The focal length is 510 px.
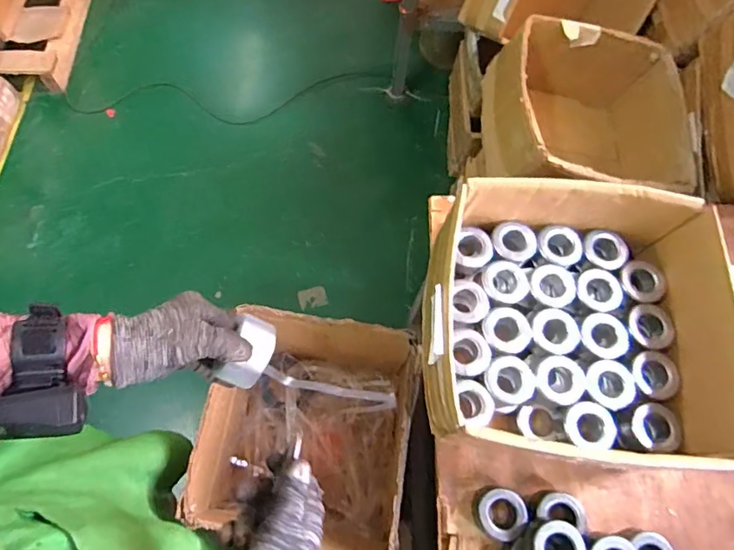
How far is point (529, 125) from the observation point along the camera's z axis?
864 mm

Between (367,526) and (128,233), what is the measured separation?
3.536 feet

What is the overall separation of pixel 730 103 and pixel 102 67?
5.947 ft

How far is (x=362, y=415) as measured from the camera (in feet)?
3.214

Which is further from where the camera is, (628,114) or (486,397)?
(628,114)

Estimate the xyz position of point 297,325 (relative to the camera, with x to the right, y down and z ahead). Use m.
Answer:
(-0.111, 0.078, 0.788)

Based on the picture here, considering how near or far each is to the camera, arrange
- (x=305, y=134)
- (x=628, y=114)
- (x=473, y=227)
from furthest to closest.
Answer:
1. (x=305, y=134)
2. (x=628, y=114)
3. (x=473, y=227)

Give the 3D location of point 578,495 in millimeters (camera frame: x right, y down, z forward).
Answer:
(276, 291, 710)

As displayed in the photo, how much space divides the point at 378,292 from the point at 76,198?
0.981 metres

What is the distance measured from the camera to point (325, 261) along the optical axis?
4.812 ft

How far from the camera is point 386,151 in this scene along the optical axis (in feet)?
5.219

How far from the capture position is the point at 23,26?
158.7cm

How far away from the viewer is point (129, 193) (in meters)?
1.505

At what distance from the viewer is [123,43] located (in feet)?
6.010

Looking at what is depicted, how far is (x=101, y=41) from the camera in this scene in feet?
5.805

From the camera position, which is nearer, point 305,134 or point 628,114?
point 628,114

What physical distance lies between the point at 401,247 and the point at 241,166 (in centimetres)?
56.3

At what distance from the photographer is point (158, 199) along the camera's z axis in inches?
59.03

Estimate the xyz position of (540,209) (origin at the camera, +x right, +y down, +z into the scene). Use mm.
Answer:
(238, -93, 718)

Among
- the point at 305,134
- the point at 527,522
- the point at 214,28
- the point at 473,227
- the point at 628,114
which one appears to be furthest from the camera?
the point at 214,28

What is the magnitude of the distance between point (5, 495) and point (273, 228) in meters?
1.111

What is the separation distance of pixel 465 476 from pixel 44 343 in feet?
1.806
